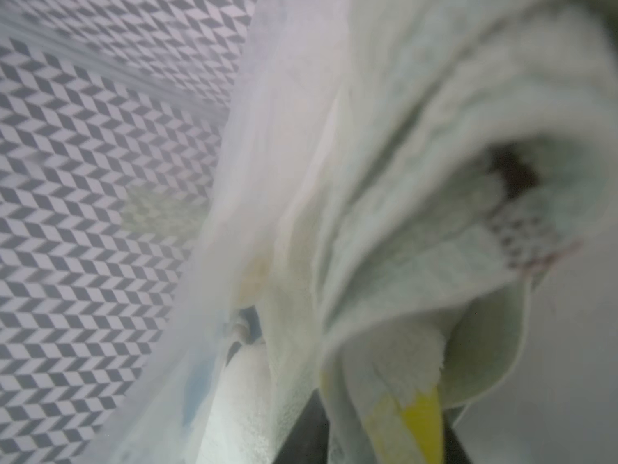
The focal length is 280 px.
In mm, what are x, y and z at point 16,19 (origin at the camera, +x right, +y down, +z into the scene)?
(-485, -333, 531)

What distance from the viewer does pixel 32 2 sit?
1.635 ft

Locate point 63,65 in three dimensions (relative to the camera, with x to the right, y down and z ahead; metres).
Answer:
(-0.461, -0.295, 0.589)

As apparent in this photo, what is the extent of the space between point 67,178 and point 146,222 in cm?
15.1

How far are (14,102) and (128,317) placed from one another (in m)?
0.421

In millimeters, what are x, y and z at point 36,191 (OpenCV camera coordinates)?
(-499, -70, 580)

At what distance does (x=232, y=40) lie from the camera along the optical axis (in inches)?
18.33

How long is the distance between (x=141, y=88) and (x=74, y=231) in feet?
1.021

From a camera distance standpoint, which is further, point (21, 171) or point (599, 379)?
point (21, 171)

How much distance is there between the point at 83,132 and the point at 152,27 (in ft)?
0.873

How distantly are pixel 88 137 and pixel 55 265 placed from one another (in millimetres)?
245

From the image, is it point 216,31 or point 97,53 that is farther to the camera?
point 97,53

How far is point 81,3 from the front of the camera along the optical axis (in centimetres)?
47.2

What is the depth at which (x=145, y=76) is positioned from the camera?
0.633 m

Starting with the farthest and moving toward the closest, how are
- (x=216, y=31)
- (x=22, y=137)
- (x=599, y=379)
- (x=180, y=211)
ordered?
(x=180, y=211), (x=22, y=137), (x=216, y=31), (x=599, y=379)

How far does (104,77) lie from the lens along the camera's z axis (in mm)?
625

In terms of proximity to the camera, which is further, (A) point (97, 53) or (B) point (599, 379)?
(A) point (97, 53)

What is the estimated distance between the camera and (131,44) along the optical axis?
54.4 cm

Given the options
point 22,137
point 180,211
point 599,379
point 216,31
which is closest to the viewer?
point 599,379

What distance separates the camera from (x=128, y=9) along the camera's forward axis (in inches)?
18.19

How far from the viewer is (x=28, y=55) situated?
560mm

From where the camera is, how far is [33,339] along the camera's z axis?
0.579 m

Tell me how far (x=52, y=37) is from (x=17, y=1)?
60 mm
